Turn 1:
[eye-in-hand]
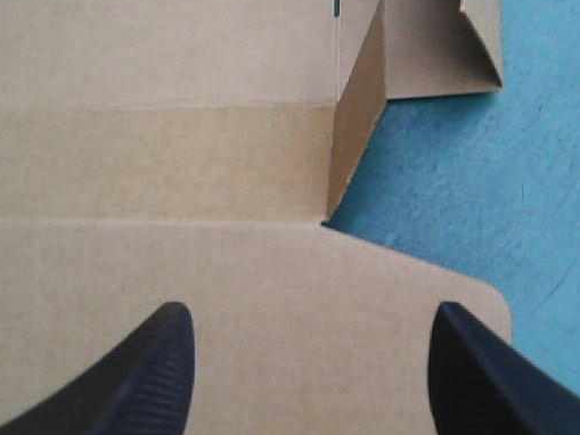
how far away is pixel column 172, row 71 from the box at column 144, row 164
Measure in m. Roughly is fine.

0.07

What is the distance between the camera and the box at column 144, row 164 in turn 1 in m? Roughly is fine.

0.36

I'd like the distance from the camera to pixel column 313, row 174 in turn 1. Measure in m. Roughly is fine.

0.34

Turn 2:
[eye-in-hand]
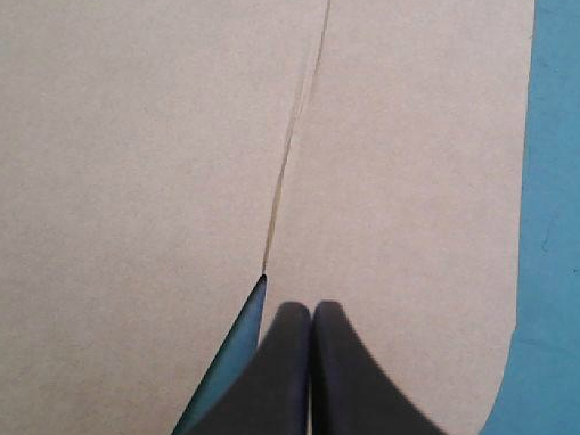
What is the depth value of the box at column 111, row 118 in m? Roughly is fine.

0.24

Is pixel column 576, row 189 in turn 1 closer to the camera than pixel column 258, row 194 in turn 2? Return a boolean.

False

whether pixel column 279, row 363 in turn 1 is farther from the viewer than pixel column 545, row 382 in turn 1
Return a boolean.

True

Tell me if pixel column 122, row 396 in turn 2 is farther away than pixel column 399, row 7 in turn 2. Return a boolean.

False

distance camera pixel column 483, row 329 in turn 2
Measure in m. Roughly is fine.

0.23

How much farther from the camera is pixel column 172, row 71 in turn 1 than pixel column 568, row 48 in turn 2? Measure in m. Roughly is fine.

0.13

